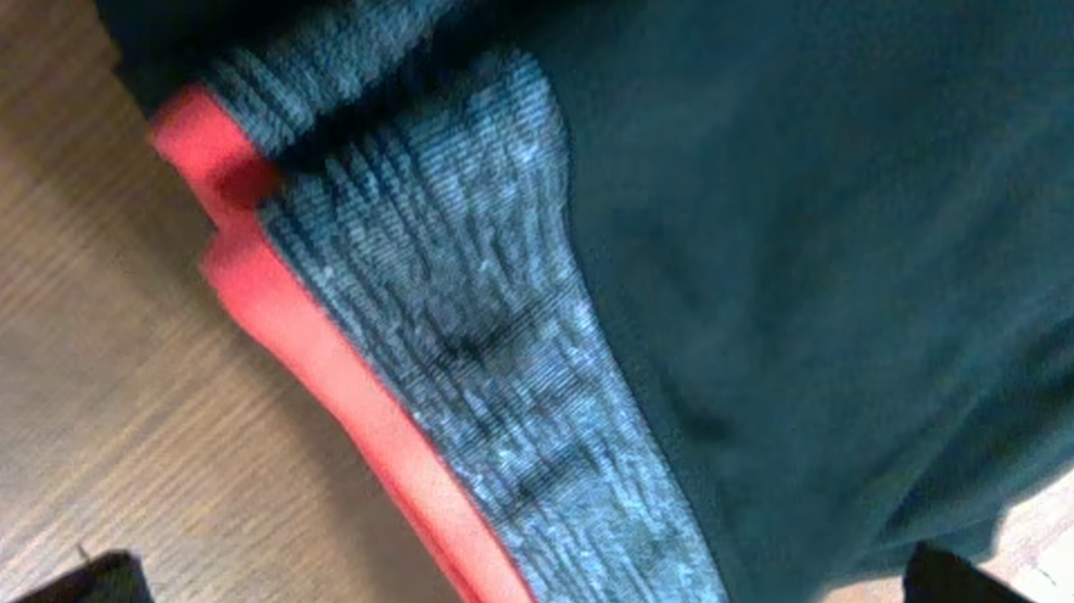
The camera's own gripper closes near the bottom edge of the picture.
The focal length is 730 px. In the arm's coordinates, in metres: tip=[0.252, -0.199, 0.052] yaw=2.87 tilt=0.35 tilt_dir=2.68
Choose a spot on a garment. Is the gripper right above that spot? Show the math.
Garment: pixel (687, 198)
Spot straight below the gripper: (388, 349)
Error right in the picture ~ 0.063 m
Error up in the picture ~ 0.028 m
Picture right, in the arm's axes = (cos(yaw), sin(yaw)) = (cos(2.87), sin(2.87)) = (-0.963, 0.268)
Picture up, in the arm's axes = (-sin(yaw), cos(yaw)) = (-0.268, -0.963)
Move = error right * picture right + error up * picture up = 0.063 * (-0.963, 0.268) + 0.028 * (-0.268, -0.963) = (-0.068, -0.010) m
Goal = tip + move = (0.252, -0.199) + (-0.068, -0.010) = (0.184, -0.209) m
Length of the move = sqrt((-0.068)**2 + (-0.010)**2) = 0.069 m
Lined up (within 0.02 m)? 0.069 >= 0.02, so no
